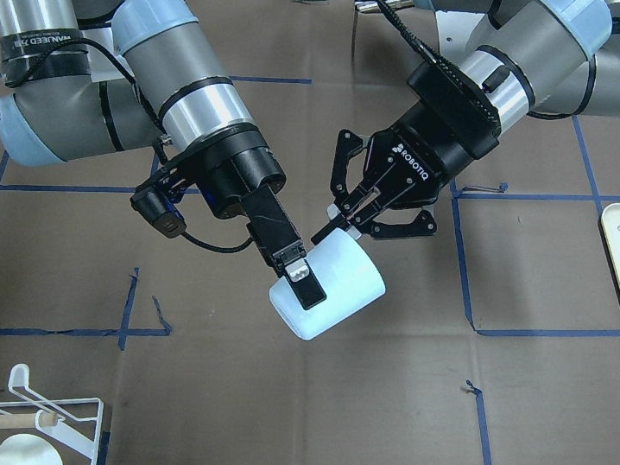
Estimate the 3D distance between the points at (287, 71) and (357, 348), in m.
0.543
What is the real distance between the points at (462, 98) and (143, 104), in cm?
33.8
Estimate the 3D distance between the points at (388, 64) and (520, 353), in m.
0.574
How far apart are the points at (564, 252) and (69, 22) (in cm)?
74.1
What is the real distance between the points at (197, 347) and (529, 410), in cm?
46.5
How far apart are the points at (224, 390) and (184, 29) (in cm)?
46.9
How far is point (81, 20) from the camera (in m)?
0.984
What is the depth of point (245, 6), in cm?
117.6
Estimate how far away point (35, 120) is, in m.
0.604
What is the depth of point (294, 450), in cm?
77.2
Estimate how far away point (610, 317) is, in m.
0.888
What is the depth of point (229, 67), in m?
1.096
